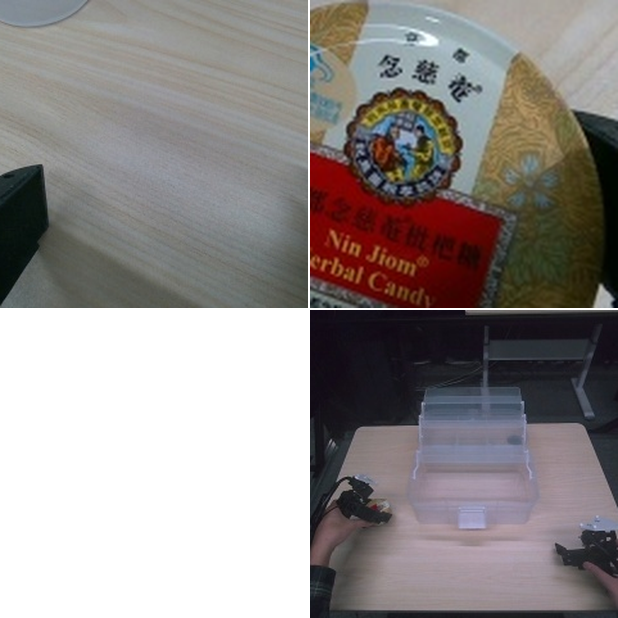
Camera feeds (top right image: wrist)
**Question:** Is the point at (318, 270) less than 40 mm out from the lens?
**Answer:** No

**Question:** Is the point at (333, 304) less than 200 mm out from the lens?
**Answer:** Yes

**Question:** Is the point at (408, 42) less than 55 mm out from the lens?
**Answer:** No

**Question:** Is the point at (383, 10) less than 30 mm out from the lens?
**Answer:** No

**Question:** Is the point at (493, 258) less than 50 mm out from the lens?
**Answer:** No

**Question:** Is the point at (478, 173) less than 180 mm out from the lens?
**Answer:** Yes

